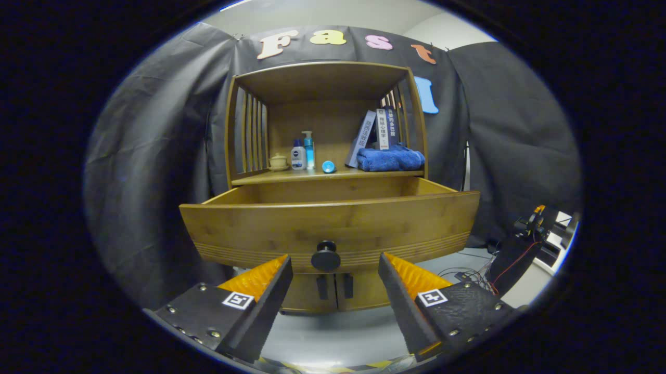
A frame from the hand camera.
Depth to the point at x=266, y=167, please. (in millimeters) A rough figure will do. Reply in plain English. Estimated at 709 millimetres.
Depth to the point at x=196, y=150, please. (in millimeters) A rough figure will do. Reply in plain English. Estimated at 608 millimetres.
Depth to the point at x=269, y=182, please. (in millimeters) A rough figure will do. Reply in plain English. Estimated at 410 millimetres.
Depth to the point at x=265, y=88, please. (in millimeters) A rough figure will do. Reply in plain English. Estimated at 468 millimetres.
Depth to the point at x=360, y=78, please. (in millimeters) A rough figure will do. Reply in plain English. Estimated at 457 millimetres.
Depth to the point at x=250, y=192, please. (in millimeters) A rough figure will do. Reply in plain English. Estimated at 450 millimetres.
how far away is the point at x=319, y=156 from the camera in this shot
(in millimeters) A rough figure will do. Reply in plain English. I'd say 754 millimetres.
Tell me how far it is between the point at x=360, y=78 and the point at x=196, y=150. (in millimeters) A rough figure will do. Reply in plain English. My estimate is 823 millimetres.
